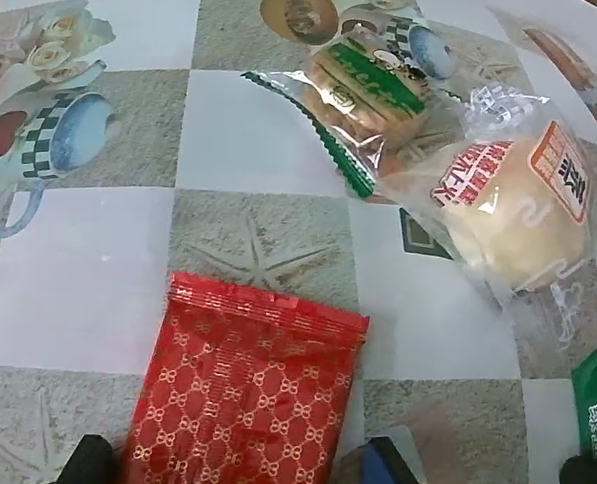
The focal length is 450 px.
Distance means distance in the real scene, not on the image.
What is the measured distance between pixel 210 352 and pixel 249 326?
0.013 m

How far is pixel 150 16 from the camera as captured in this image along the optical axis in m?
0.196

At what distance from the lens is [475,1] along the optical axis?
0.259 meters

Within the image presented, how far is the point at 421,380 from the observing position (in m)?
0.129

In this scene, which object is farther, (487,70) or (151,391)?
(487,70)

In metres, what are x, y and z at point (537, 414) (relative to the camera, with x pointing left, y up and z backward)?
(-0.085, -0.054, -0.131)

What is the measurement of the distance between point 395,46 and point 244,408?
18.9cm

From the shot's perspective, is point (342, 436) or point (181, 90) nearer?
point (342, 436)

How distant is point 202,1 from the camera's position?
0.205 m

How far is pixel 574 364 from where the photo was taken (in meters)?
0.143

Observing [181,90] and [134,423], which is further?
[181,90]

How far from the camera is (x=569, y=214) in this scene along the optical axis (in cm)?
11.6

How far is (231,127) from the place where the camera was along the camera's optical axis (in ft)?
0.548

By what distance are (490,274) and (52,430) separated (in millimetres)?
138

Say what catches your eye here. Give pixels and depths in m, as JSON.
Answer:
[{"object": "green-trimmed cake pack", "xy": [366, 96], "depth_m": 0.160}, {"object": "red patterned snack pack", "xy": [228, 469], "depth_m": 0.098}, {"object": "wrapped bun", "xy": [519, 201], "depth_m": 0.117}]

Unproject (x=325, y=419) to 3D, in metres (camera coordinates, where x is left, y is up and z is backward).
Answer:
(-0.008, -0.045, -0.109)

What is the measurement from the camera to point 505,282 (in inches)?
4.99

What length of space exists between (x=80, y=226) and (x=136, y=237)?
0.020 meters
